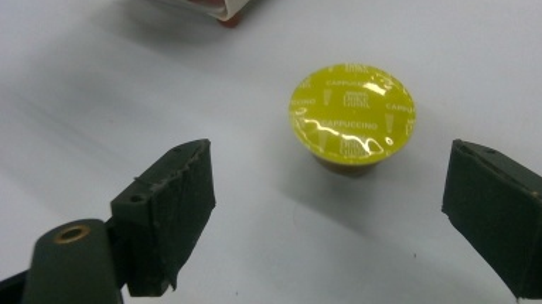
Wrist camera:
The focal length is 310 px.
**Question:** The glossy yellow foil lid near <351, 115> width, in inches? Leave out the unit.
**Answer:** 2.1

